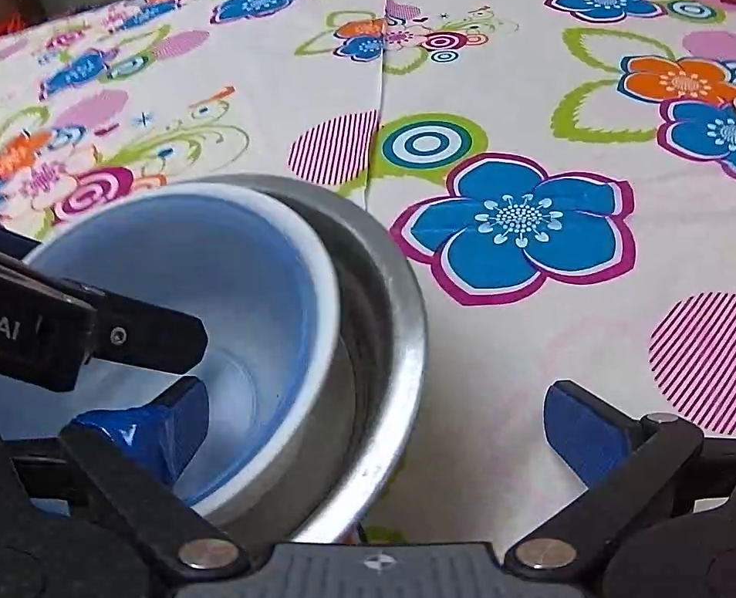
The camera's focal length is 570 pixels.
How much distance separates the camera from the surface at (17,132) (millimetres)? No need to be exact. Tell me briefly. That's 364mm.
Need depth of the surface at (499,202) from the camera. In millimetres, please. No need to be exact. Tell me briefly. The camera is 223mm from the surface at (499,202).
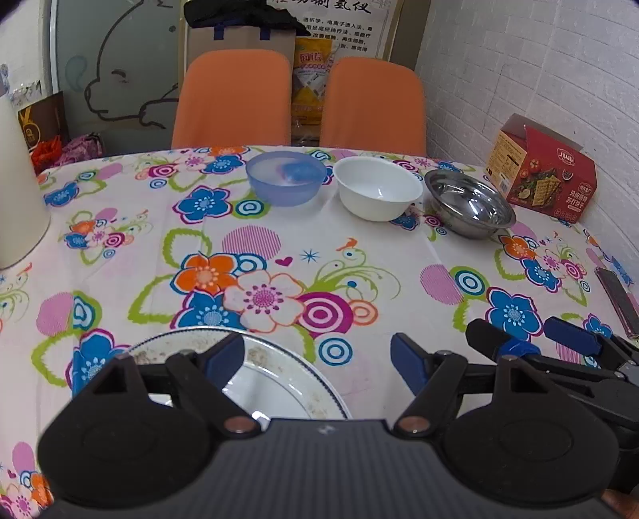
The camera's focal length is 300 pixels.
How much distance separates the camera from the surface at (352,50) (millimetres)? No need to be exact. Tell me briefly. That's 1103mm.
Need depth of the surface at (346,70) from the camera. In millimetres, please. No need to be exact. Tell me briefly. The camera is 804mm from the surface at (346,70).
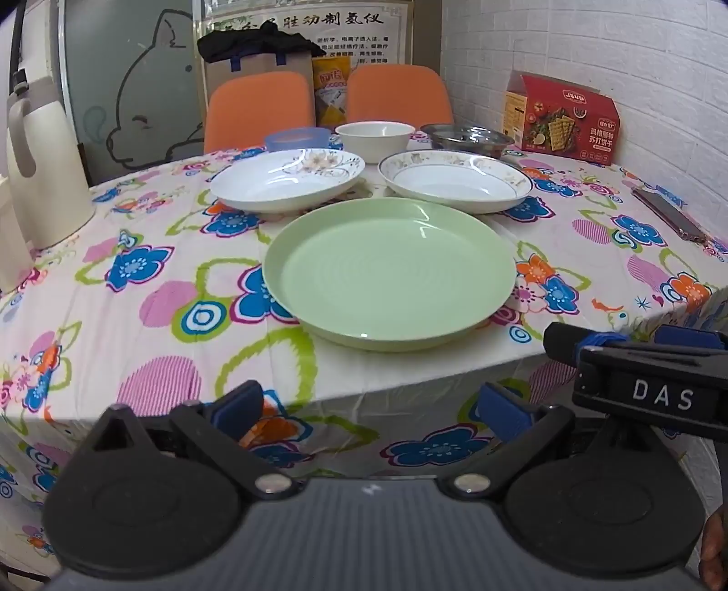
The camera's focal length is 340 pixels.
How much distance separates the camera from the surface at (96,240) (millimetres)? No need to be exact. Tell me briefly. That's 320mm.
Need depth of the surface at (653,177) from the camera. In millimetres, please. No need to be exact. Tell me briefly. The camera is 477mm from the surface at (653,177).
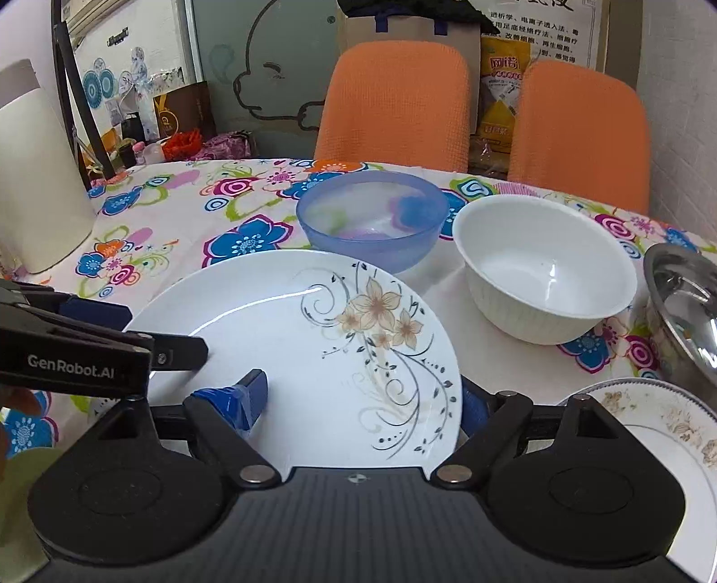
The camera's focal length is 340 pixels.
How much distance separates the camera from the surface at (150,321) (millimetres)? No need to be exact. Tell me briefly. That's 170mm.
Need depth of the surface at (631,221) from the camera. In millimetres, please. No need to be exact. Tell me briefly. The camera is 278mm from the surface at (631,221).
